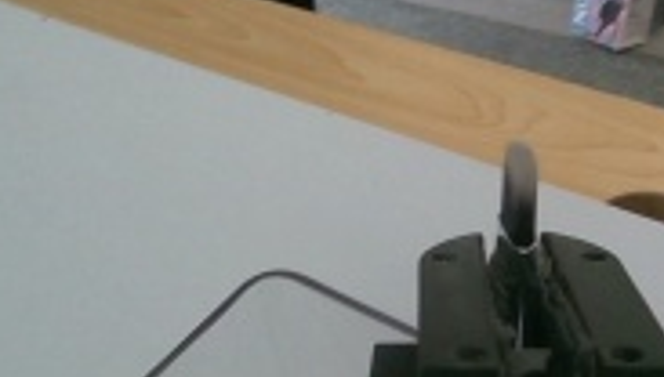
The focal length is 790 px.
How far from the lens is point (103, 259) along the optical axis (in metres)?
0.31

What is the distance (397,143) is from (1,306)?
0.17 meters

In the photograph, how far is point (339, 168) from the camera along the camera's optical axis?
335 millimetres

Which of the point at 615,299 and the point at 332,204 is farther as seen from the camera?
the point at 332,204

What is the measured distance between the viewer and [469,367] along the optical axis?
0.254 ft

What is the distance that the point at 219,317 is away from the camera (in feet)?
0.46

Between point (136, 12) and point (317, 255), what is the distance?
273 millimetres

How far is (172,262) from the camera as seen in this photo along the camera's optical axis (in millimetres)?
305

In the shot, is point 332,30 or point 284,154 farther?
point 332,30

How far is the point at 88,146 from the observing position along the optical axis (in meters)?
0.37

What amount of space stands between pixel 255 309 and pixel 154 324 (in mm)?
148

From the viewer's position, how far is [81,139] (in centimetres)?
37.6

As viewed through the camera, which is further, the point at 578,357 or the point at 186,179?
the point at 186,179

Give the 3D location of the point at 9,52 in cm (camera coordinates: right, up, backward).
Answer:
(-16.6, 6.9, -44.6)

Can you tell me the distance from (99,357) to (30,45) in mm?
232

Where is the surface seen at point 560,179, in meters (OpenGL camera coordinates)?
(0.101, 0.004, -0.341)

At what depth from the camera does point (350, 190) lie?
0.32 metres

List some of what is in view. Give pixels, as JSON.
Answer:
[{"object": "stick", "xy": [513, 190]}]
